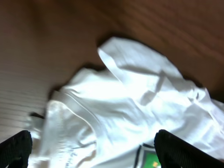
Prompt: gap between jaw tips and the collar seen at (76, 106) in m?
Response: 0.135 m.

